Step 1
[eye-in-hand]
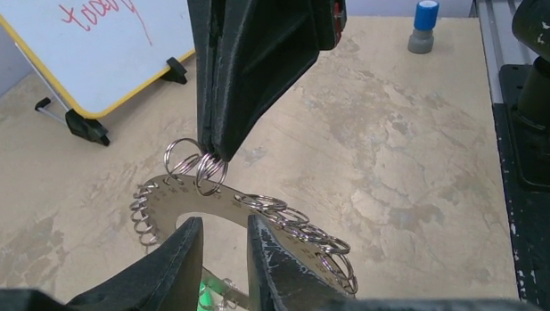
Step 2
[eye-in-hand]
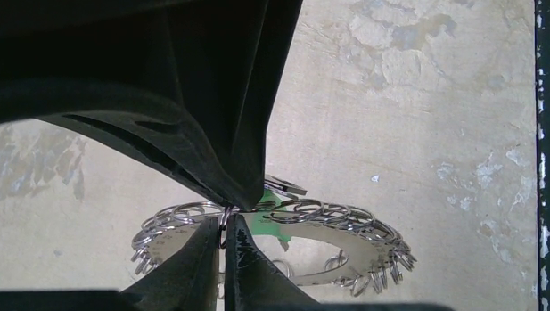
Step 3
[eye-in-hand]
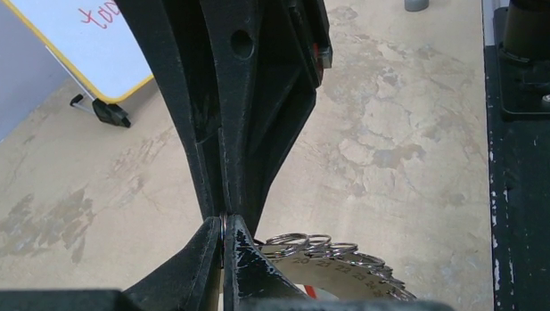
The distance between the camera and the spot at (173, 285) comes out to 0.078 meters.
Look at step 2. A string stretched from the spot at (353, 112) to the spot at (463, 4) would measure 0.122 meters.
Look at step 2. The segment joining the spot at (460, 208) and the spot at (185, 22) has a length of 0.232 meters.
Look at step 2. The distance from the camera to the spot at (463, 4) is 0.313 meters.
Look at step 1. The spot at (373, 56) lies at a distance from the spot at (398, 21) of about 0.110 meters.
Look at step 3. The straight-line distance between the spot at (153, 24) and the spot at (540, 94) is 0.373 meters.
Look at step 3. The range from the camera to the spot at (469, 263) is 0.285 meters.
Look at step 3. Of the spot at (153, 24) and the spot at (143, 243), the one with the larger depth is the spot at (143, 243).
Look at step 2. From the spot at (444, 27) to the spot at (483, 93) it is 0.065 meters.
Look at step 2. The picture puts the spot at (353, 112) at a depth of 0.305 meters.
